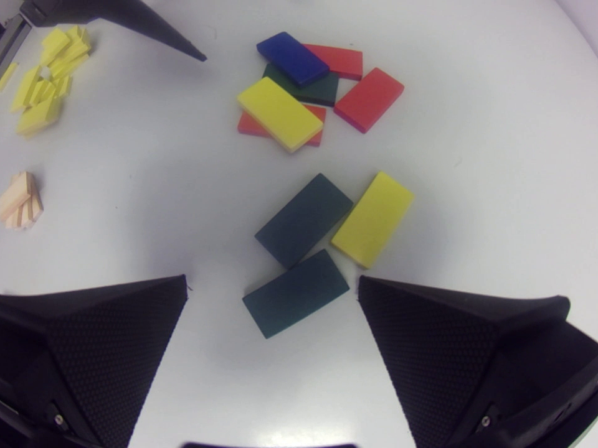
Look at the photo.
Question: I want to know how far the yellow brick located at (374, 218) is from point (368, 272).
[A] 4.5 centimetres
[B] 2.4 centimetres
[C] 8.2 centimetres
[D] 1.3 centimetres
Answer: [B]

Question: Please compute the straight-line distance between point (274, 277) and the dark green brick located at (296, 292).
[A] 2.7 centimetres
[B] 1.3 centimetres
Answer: [B]

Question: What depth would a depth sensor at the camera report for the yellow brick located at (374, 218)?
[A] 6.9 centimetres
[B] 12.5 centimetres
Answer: [B]

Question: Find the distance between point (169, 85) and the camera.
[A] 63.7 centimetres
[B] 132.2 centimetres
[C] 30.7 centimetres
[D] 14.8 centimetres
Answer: [D]

